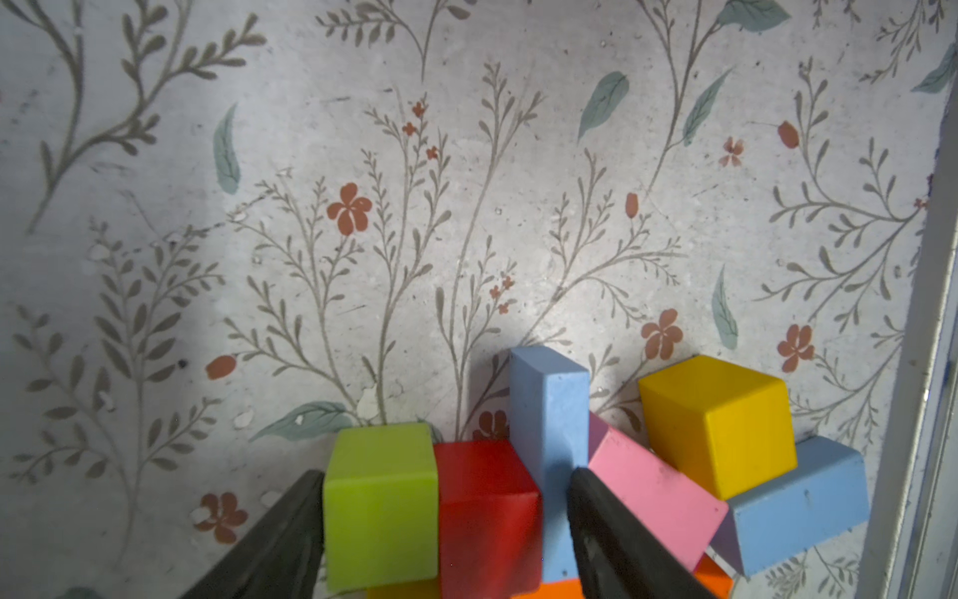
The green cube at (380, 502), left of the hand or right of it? Left.
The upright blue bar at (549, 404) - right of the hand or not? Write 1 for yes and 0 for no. 1
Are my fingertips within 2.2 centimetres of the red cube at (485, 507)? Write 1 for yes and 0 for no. 1
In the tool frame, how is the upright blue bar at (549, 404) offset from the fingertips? 2.6 centimetres to the right, 2.2 centimetres up, 0.7 centimetres forward.
